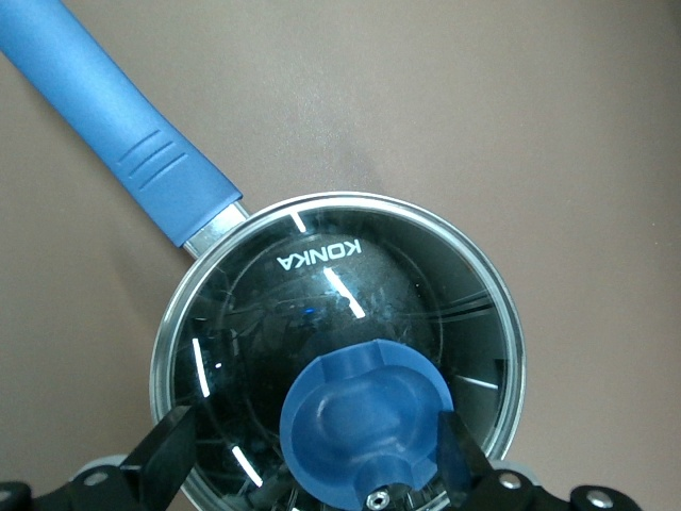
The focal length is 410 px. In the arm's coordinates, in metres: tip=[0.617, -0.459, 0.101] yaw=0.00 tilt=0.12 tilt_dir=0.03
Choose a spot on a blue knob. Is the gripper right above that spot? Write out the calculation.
Blue knob: pixel (367, 421)
Where the gripper would land: (317, 416)
Offset right in the picture ≈ 0.017 m
Offset up in the picture ≈ 0.008 m
Picture right, in the arm's axes = (cos(yaw), sin(yaw)) = (cos(0.00), sin(0.00)) = (1.000, 0.000)
Picture up, in the arm's axes = (-sin(yaw), cos(yaw)) = (0.000, 1.000)
Move = offset right × picture right + offset up × picture up = 0.017 × (1.000, 0.000) + 0.008 × (0.000, 1.000) = (0.017, 0.008) m
Target = tip + move = (0.617, -0.459) + (0.017, 0.008) = (0.634, -0.451) m
Distance to move = √(0.017² + 0.008²) = 0.019 m
Lined up (within 0.02 m)? 0.019 < 0.02, so yes
